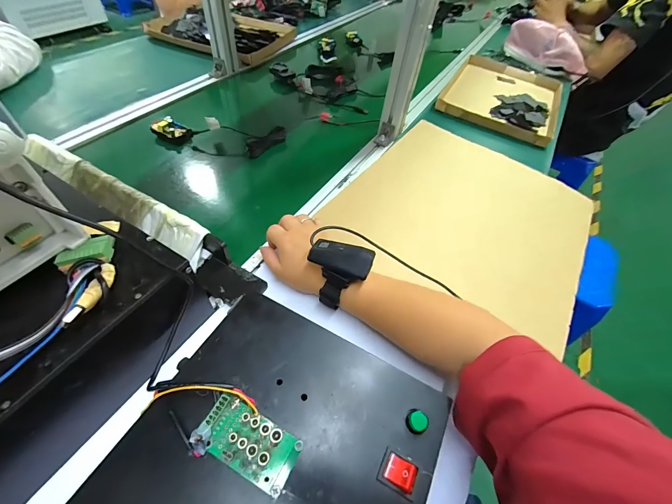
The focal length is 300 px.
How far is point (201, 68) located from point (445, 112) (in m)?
0.658

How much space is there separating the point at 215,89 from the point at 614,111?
131.9cm

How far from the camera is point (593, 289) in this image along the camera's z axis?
86.8cm

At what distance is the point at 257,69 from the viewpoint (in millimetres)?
785

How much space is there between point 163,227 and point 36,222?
142 mm

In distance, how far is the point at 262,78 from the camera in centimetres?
79.1

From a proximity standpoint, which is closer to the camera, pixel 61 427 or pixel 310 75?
pixel 61 427

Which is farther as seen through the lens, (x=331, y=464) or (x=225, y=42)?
(x=225, y=42)

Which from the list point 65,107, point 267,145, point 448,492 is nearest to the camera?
point 448,492

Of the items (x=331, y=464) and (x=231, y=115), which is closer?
(x=331, y=464)

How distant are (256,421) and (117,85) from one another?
0.895 metres

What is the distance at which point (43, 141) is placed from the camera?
1.486ft

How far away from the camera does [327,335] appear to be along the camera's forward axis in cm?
30.4

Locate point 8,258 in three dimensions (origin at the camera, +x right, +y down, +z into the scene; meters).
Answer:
(-0.258, 0.005, 0.240)

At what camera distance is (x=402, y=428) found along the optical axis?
26.1 centimetres

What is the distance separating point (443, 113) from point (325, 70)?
32.7 centimetres

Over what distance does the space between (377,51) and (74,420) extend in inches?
41.00

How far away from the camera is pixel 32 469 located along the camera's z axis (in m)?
0.238

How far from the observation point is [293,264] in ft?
1.218

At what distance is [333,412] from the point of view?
26.5cm

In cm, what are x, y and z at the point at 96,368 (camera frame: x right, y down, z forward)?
(-19.5, 9.5, 24.8)

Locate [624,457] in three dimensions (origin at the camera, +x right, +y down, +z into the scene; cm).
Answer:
(15.7, 11.2, 16.6)

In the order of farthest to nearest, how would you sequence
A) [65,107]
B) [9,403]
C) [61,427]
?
[65,107] → [61,427] → [9,403]
